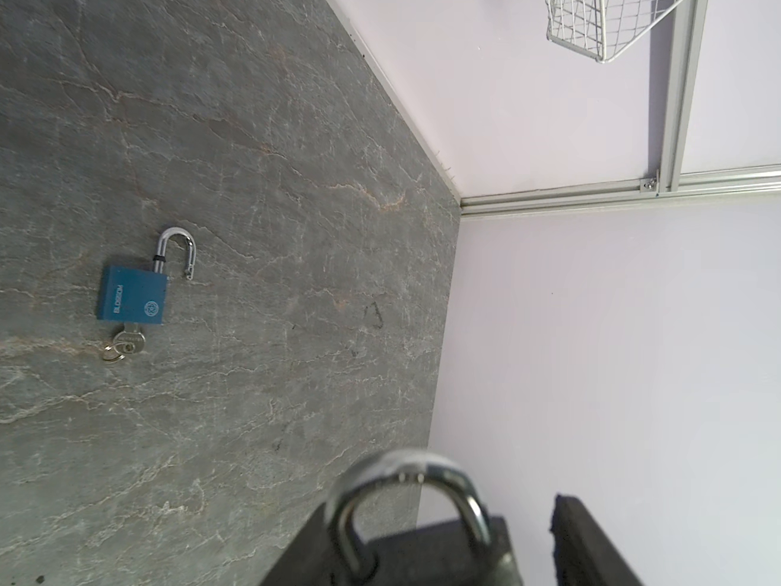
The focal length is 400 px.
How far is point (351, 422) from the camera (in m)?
0.513
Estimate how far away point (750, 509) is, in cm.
57.2
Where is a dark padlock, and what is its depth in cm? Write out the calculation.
Location: (421, 573)
Endpoints: (336, 573), (510, 546)
Span in the image = sqrt((510 - 336)^2 + (573 - 546)^2) = 176 px
True span: about 3.2 cm
Distance from the camera = focal length * true span / span in the image = 400 * 3.2 / 176 = 7.3 cm
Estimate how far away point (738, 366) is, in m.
0.626
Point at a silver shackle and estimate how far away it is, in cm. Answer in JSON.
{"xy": [389, 463], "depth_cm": 7.2}
